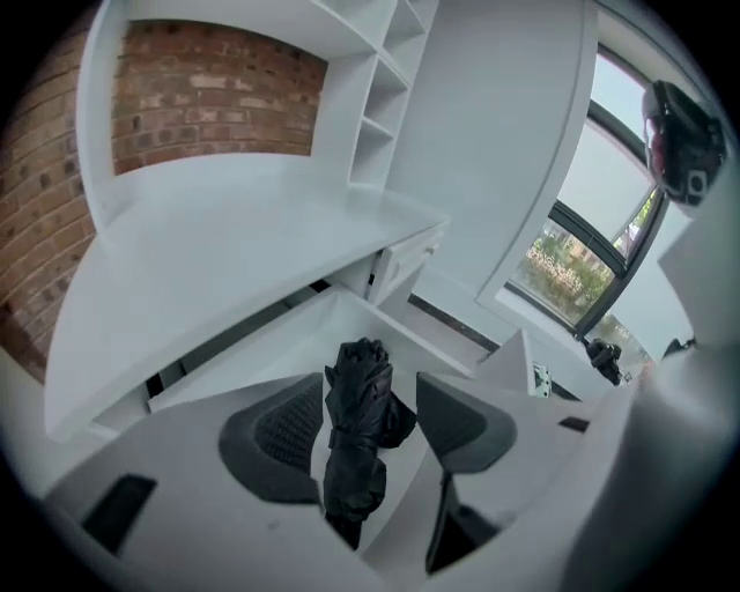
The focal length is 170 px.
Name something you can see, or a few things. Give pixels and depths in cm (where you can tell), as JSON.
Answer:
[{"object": "folded black umbrella", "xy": [354, 428]}, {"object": "open drawer", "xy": [278, 347], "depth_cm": 24.9}]

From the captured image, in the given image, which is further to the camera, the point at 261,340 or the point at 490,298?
the point at 490,298

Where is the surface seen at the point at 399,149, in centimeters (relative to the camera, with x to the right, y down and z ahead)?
(17.6, -85.7, 86.2)

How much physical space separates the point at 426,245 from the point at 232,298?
19.40 inches

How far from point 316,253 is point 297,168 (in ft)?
2.156

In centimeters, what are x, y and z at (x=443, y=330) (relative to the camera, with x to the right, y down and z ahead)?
(55.2, 28.4, 123.6)

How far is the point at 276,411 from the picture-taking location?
56 millimetres

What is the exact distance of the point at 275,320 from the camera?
235 mm

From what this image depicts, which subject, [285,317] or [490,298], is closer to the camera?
[285,317]

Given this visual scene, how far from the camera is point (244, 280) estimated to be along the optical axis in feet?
0.414

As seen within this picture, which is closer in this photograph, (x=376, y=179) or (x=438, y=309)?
(x=376, y=179)

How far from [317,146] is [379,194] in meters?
0.335

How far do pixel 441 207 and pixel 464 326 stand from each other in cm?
86.7

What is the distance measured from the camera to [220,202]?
0.805 feet

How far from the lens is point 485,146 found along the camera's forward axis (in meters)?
0.654

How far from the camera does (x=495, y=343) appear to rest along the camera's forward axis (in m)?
1.142

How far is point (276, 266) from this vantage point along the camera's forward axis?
0.491 feet

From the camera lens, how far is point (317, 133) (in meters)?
0.538
